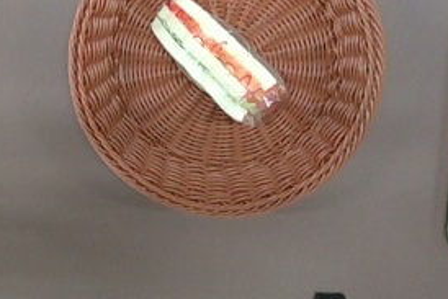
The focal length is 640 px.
Comparing the real sizes of the round reddish-brown wicker basket located at (125, 123) and the sandwich, the larger is the round reddish-brown wicker basket.
The horizontal direction the round reddish-brown wicker basket located at (125, 123) must move in the image to reach the sandwich is right.
The vertical direction in the picture that takes the round reddish-brown wicker basket located at (125, 123) to the sandwich is up.
